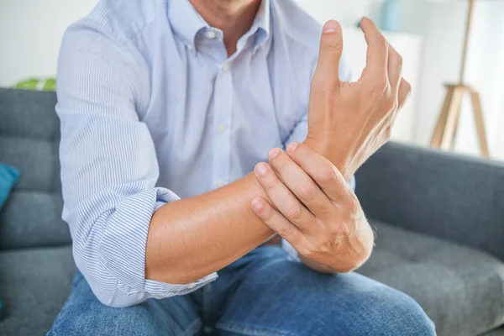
Question: What depth does the camera see the spot at pixel (218,261) at? Round it.
Answer: Around 104cm

Question: How far back from the lens is the rolled-up sleeve seen at (109,168)? Round it.
Answer: Around 105cm

Question: Give an estimate of the distance between the rolled-up sleeve seen at (109,168) and the spot at pixel (218,261). Round it.
Answer: Around 18cm

